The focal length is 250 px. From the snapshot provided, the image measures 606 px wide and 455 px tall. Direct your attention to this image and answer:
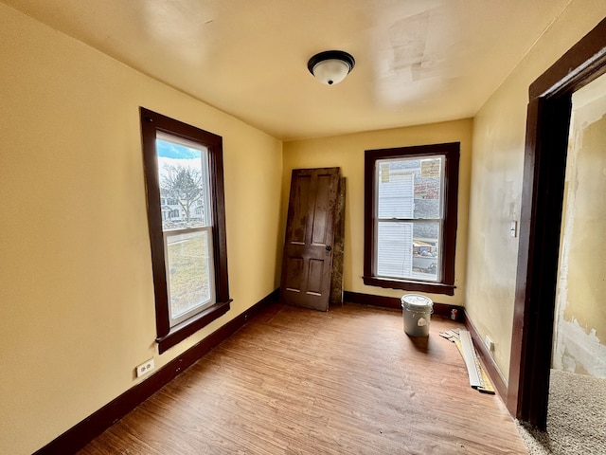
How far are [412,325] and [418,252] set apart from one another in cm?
97

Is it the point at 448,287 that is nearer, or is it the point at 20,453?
the point at 20,453

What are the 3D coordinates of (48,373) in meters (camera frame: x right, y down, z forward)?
(-1.38, 0.79, 1.35)

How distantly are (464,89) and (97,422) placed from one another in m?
3.61

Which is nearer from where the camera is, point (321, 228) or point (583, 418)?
point (583, 418)

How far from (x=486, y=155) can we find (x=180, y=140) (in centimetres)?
279

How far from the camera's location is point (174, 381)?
6.70 ft

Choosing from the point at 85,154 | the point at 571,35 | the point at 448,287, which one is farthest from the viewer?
the point at 448,287

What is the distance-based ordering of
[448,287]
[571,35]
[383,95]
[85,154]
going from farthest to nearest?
[448,287], [383,95], [85,154], [571,35]

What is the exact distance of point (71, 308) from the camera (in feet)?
4.72

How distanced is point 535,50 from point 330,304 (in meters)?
3.13

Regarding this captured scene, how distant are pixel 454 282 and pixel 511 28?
2.55m

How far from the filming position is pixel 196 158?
2.36m

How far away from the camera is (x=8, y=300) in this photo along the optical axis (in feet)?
3.96

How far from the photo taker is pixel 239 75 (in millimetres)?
1826

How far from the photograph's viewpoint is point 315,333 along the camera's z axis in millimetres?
2768

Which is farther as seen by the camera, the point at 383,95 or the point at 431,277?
the point at 431,277

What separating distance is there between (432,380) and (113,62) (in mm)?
3241

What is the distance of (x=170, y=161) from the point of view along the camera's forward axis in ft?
6.89

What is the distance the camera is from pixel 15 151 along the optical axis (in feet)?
3.99

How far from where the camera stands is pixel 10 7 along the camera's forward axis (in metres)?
1.17

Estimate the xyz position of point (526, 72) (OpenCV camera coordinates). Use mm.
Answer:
(1420, -982, 1577)

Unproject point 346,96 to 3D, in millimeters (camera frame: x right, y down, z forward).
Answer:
(379, -1152, 2186)
